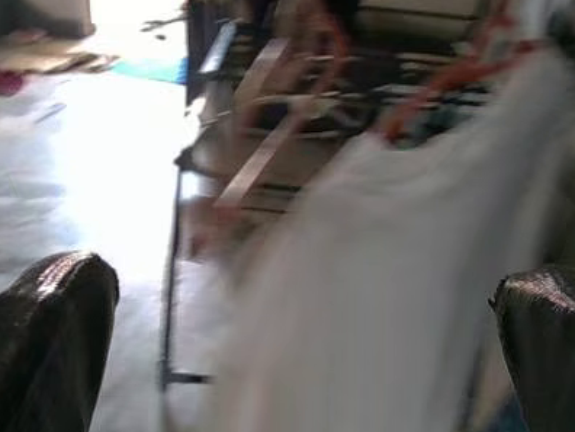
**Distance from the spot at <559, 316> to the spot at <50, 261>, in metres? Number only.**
0.077

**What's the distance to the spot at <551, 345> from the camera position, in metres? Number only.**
0.086

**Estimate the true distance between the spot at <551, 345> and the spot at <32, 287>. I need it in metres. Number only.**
0.073

